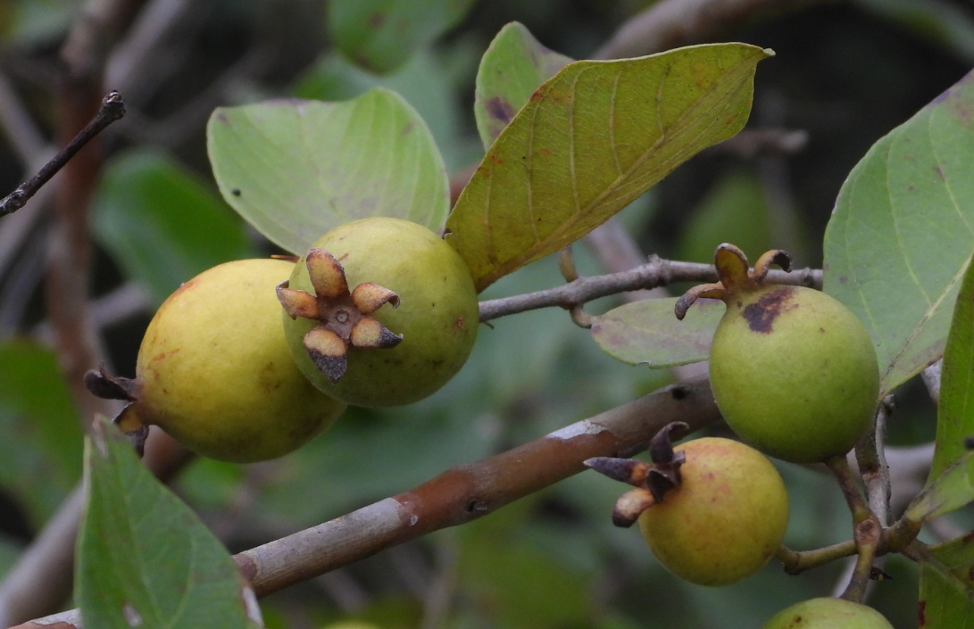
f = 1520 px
[request] Any idea how wide the thick stem near <473, 490> is? Tell me briefly.
[reply] Best guess: 0.9cm.
[request] In this picture, how far from the camera is the guava fruit near <224, 370>? Tell me briefly.
[reply] Depth: 28.0cm.
[request] How far off is the thick stem near <473, 490> from whoever took this picture? Tell me briefly.
[reply] 27.9cm, roughly.
[request] Can I get the width of the guava fruit near <224, 370>? Tell me briefly.
[reply] Just about 3.6cm.
